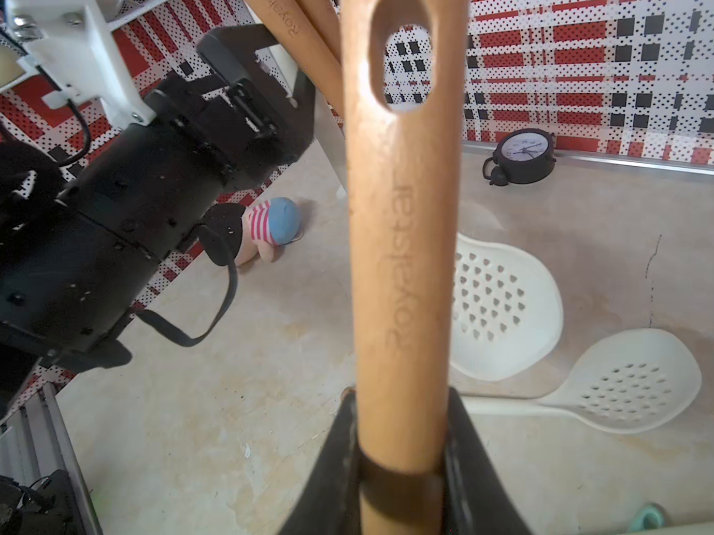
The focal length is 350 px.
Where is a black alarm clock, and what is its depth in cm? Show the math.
Position in the image: (523, 158)
Edges: (516, 131), (521, 183)
Size in the image = sqrt((521 - 516)^2 + (183 - 131)^2) = 52 px
True size ≈ 8.8 cm
Depth = focal length * true size / size in the image = 350 * 8.8 / 52 = 59.2 cm
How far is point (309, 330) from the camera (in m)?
0.511
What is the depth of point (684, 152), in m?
0.506
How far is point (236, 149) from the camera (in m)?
0.195
